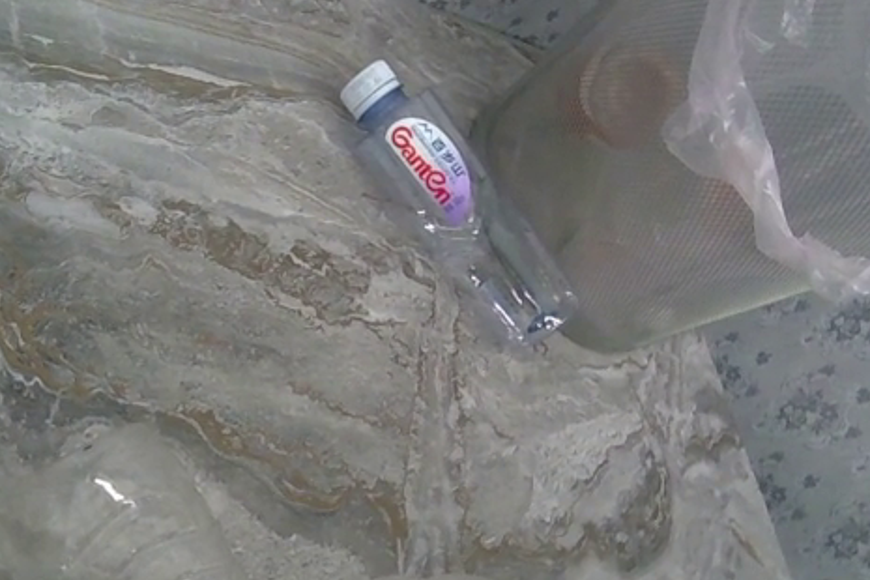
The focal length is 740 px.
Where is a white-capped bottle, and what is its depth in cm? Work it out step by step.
Position in the image: (414, 148)
Endpoints: (360, 74), (546, 333)
Size in the image = √((546 - 360)² + (333 - 74)²) = 319 px
True size ≈ 17.9 cm
Distance from the camera = focal length · true size / size in the image = 740 · 17.9 / 319 = 41.5 cm
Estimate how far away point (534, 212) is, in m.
0.457
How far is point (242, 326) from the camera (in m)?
0.343
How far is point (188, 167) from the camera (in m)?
0.354
